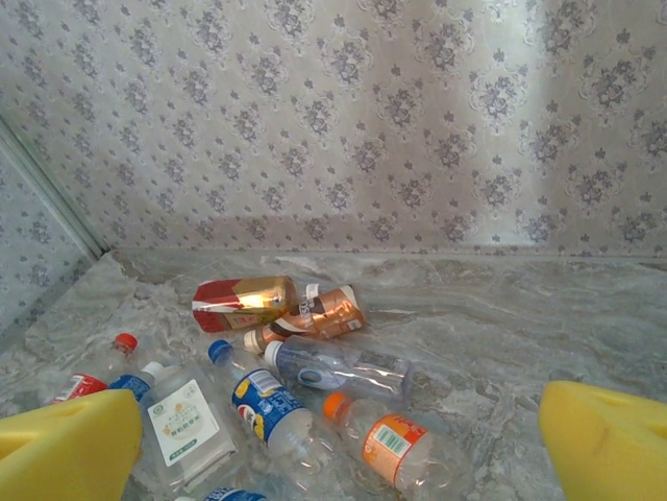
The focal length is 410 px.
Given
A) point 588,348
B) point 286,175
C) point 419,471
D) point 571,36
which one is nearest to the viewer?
point 419,471

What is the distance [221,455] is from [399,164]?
0.42 m

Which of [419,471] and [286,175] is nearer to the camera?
[419,471]

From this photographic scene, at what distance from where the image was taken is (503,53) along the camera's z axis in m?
0.45

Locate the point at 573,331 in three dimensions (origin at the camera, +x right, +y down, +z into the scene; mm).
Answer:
(280, 94, 474)

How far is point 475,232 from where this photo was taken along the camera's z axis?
0.61m

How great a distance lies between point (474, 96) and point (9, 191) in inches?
32.53

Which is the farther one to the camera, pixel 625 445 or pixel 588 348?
pixel 588 348

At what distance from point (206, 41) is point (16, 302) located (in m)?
0.63

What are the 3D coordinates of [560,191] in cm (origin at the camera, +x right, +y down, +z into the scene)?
(29.5, -7.8, 52.9)

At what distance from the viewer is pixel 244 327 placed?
607mm

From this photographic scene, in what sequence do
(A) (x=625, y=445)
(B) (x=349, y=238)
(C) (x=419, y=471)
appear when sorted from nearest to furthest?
(A) (x=625, y=445)
(C) (x=419, y=471)
(B) (x=349, y=238)

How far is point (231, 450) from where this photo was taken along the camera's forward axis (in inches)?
16.82

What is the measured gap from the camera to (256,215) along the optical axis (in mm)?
717

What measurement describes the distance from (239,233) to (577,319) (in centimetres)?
55.8

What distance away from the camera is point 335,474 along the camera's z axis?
41.3cm

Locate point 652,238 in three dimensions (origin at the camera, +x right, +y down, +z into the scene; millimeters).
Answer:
(421, -17, 533)

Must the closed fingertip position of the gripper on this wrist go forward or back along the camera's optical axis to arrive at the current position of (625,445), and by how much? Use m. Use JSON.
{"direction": "back", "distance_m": 0.026}

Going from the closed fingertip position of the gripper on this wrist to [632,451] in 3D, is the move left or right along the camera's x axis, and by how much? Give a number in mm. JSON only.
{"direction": "right", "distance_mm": 48}

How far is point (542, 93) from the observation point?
1.508ft

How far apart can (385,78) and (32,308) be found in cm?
79.8

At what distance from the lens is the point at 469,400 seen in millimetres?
440

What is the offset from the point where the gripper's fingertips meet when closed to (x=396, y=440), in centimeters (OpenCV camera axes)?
(5.5, 13.7, 27.5)

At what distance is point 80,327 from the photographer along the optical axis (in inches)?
27.45

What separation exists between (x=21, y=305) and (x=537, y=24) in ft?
3.14

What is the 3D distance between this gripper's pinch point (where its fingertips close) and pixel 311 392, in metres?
0.43

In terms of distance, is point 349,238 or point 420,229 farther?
point 349,238
